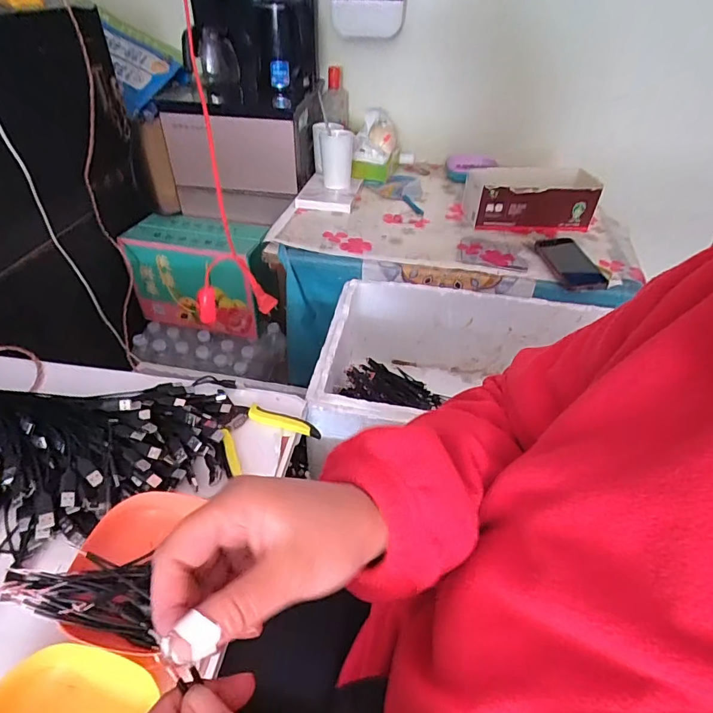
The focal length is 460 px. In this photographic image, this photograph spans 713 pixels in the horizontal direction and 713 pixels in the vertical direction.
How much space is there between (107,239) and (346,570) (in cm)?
101.2

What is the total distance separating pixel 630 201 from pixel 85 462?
148.2 centimetres

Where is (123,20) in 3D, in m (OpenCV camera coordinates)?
(-0.555, -0.801, 1.089)

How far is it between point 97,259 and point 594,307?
3.308 ft

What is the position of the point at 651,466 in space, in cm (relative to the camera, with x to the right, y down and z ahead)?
(13.0, 4.8, 20.1)

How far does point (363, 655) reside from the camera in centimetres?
40.2

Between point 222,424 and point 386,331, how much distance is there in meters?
0.442

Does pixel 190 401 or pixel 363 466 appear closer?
pixel 363 466

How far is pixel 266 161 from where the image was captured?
3.384 feet

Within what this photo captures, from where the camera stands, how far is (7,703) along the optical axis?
34.7 cm

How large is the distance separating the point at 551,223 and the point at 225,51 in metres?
0.828

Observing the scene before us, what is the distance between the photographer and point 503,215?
95.5 centimetres

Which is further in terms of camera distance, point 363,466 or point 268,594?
point 363,466

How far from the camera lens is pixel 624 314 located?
264mm

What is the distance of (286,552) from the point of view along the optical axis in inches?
8.80

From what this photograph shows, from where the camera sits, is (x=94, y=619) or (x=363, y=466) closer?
(x=363, y=466)

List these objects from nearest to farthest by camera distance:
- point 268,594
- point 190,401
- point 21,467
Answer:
point 268,594, point 21,467, point 190,401

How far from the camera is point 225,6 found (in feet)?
3.208

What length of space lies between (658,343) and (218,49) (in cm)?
113.2

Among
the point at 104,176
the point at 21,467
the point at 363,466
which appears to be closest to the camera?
the point at 363,466

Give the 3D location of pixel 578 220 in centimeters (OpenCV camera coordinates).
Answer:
(47.3, -29.0, 97.2)

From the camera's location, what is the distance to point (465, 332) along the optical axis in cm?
89.7

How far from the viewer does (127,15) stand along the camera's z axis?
106.6cm
